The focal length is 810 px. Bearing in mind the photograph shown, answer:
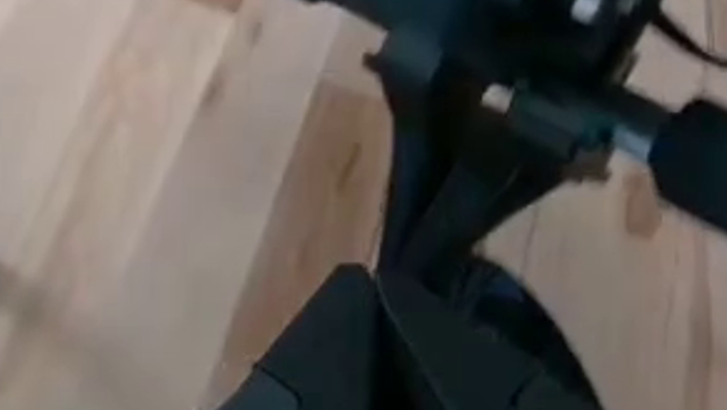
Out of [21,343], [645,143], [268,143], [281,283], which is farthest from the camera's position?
[268,143]

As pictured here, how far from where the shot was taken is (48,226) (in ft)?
0.970

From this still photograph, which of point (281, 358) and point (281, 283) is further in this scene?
point (281, 283)

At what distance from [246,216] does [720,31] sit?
0.275 meters

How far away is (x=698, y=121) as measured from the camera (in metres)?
0.199

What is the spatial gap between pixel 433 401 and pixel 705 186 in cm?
14.5

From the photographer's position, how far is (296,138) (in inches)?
13.33

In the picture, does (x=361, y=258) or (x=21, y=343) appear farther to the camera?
(x=361, y=258)

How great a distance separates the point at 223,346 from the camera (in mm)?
291

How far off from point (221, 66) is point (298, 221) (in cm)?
8.0

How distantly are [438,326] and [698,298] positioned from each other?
0.961 ft

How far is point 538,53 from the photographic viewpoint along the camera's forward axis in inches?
8.43

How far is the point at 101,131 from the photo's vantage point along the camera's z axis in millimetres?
319

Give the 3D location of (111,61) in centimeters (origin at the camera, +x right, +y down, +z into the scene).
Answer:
(-10.8, -6.1, 33.6)

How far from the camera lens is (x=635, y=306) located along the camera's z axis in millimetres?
339

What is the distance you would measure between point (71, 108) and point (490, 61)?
0.610ft

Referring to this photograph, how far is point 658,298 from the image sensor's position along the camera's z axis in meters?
0.344

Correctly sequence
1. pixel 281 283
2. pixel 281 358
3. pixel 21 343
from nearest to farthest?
pixel 281 358 → pixel 21 343 → pixel 281 283

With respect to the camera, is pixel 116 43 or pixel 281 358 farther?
pixel 116 43

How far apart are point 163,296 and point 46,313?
0.136ft

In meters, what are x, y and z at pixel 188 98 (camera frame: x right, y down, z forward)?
(-0.074, -0.045, 0.336)

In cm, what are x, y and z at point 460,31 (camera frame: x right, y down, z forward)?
(2.4, -4.4, 20.5)

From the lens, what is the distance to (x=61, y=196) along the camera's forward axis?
11.90 inches
